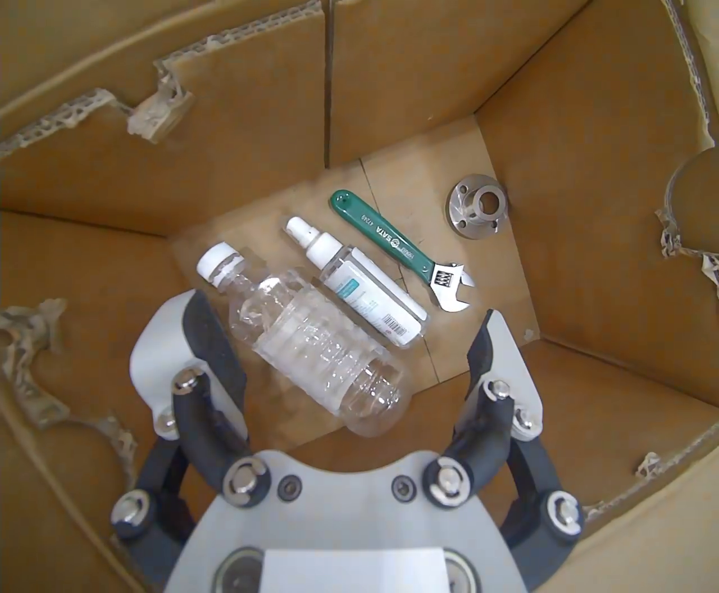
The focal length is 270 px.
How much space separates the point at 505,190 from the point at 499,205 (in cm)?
2.3

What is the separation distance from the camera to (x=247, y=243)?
23.9 centimetres

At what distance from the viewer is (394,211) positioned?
0.812ft

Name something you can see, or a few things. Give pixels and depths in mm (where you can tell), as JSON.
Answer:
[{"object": "metal flange", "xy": [476, 205], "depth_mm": 239}, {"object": "clear plastic bottle", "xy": [313, 336]}, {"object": "green-handled wrench", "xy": [405, 247], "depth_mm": 238}, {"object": "spray bottle", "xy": [355, 279], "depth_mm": 210}]

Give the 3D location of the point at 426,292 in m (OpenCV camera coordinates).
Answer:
(0.072, -0.007, 0.258)

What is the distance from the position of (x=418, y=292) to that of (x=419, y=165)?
0.12 meters

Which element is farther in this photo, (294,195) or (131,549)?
(294,195)

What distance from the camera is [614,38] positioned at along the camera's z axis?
12.5 cm

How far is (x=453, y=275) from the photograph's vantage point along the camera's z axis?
0.25 meters

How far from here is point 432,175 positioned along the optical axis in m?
0.25

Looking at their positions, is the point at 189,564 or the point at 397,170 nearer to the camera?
the point at 189,564

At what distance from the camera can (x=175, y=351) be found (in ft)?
0.26

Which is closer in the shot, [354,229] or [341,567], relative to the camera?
[341,567]

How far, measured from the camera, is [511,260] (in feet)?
0.86

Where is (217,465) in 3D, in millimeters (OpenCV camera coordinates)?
(-31, 39, 61)

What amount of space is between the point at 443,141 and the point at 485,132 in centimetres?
4.2

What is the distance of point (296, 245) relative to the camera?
0.795ft

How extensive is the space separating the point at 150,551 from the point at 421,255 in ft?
0.78
